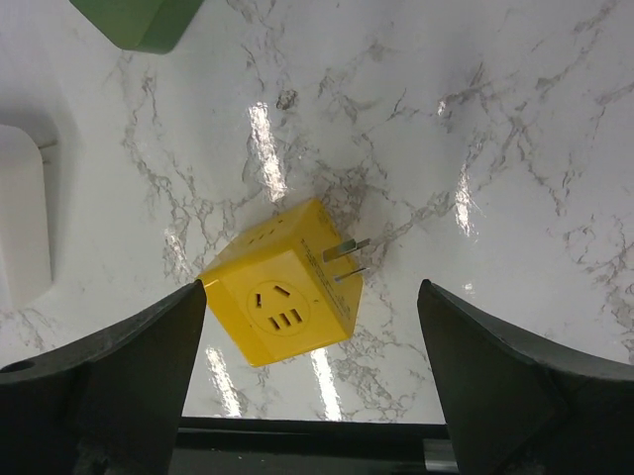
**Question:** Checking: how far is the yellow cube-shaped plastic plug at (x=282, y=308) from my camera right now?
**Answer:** 18.1 cm

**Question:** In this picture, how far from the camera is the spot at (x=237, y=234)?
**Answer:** 24.0 cm

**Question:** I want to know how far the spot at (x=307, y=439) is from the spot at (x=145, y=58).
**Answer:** 28.9 cm

